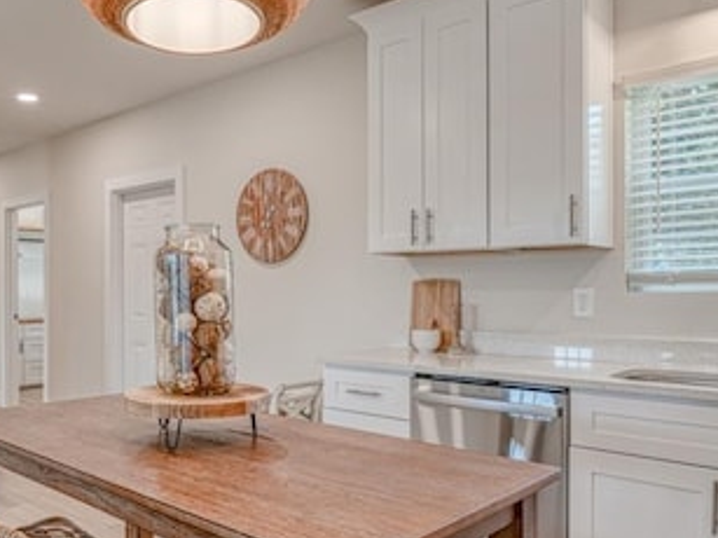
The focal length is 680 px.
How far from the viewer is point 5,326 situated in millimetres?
5978

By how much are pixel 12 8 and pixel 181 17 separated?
209 centimetres

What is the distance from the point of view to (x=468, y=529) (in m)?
1.13

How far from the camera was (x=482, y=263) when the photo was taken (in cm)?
329

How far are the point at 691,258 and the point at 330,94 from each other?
6.24 ft

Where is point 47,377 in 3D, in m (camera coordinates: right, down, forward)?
(-2.69, 0.94, 5.43)

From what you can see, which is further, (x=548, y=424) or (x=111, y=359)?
(x=111, y=359)

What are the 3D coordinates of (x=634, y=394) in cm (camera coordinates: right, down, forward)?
(86, 41, 237)

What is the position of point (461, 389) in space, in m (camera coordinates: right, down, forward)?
(0.37, 0.46, 2.67)

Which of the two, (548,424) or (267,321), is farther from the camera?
(267,321)

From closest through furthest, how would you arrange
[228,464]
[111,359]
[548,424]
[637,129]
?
1. [228,464]
2. [548,424]
3. [637,129]
4. [111,359]

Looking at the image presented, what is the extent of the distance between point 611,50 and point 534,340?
1.21m

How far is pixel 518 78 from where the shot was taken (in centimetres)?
288

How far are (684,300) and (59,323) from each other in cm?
455

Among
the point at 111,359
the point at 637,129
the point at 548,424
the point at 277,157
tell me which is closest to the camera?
the point at 548,424

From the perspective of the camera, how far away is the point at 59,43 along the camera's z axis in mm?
3539

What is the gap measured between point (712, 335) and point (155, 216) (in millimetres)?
3527

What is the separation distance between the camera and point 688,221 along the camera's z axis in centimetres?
286

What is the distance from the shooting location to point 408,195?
10.4 ft

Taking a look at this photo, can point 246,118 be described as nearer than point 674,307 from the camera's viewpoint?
No

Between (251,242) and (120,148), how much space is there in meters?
1.58

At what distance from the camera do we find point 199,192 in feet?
14.5

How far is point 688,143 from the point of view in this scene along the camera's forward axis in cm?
288
